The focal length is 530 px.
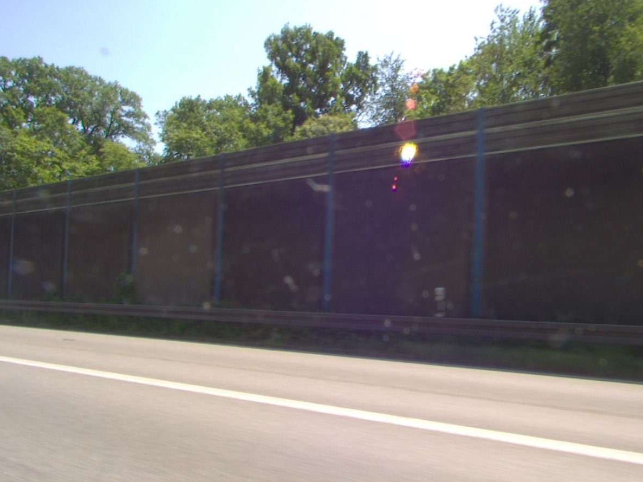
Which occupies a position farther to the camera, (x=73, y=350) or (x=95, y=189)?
(x=95, y=189)

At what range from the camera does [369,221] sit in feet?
42.4

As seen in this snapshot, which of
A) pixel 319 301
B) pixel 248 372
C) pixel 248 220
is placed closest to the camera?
pixel 248 372

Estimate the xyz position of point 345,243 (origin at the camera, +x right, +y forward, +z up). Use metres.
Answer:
(0.63, 13.25, -0.08)

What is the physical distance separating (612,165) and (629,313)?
2.69 m

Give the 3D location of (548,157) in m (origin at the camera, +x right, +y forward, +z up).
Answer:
(4.60, 10.51, 1.62)

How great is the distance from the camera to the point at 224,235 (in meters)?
15.8

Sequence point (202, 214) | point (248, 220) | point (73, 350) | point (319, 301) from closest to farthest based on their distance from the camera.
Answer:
1. point (73, 350)
2. point (319, 301)
3. point (248, 220)
4. point (202, 214)

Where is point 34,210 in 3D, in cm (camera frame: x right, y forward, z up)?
(-1139, 2251, 113)

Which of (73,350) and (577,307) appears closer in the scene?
(577,307)

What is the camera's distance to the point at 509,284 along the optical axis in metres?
10.7

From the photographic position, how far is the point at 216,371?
8.83m

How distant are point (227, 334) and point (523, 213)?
308 inches

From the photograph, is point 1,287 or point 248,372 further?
point 1,287

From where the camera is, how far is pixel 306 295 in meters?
13.9

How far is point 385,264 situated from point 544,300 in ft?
12.3

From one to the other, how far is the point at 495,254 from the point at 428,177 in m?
2.34

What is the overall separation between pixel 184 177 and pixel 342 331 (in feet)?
26.1

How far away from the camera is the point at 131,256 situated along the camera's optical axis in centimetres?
1852

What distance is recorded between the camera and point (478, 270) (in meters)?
11.2

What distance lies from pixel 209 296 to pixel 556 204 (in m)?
10.0

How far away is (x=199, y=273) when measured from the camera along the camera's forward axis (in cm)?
1638

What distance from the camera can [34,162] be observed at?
160ft
